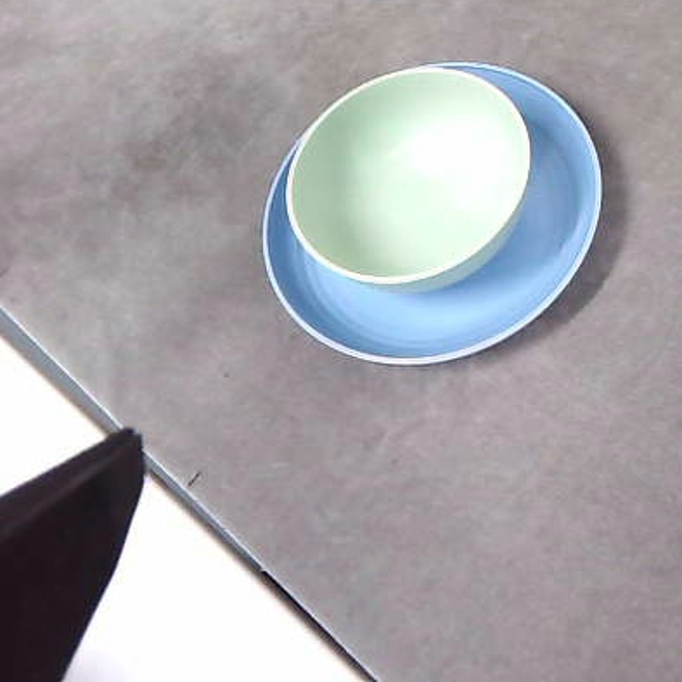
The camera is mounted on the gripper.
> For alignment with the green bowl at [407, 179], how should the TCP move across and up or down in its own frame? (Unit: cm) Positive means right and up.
[-1.3, -5.2]
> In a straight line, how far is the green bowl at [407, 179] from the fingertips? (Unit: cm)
36.3
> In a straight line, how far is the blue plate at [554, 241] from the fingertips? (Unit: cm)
32.3
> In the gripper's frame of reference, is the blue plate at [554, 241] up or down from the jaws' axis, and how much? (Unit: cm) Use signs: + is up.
-7.4
